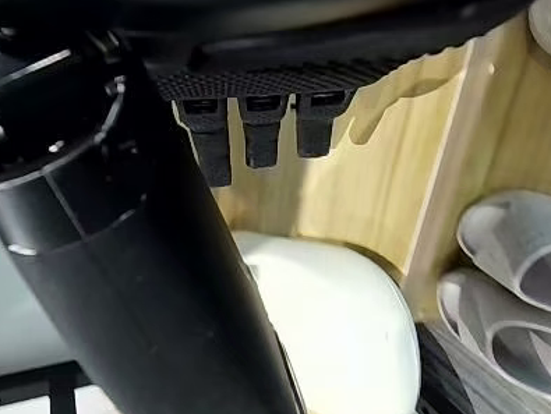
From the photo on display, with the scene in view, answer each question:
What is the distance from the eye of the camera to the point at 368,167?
8.94 inches

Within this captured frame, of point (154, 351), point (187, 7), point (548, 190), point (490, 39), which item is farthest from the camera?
point (548, 190)

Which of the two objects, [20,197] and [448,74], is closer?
[20,197]

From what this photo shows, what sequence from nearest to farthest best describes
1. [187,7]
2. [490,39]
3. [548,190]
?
1. [187,7]
2. [490,39]
3. [548,190]

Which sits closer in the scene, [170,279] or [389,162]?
[170,279]

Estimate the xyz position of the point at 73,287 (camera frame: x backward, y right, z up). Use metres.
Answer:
(-0.058, -0.030, -0.012)

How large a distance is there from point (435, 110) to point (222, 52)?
15.5 cm

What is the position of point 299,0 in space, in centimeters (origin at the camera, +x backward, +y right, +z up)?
(-4.7, 0.2, 2.3)

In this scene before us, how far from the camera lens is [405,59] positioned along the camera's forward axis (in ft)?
0.210

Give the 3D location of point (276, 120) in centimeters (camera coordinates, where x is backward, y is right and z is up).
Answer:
(-13.9, 0.0, 2.9)

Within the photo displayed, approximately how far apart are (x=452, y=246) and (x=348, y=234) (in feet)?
1.115

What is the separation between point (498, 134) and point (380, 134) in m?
0.336

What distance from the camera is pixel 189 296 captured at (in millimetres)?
65

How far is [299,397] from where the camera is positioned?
96mm

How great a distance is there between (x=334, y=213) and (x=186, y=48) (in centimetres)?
20.6

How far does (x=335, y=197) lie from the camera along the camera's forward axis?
0.822ft

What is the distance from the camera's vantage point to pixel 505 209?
0.474 metres

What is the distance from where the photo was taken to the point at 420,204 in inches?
7.95

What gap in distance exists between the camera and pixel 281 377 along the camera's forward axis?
8.5 centimetres

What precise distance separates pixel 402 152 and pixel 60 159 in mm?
180

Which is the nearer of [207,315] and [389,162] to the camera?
[207,315]

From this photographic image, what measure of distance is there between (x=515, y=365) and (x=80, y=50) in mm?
528

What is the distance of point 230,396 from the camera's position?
3.00 inches
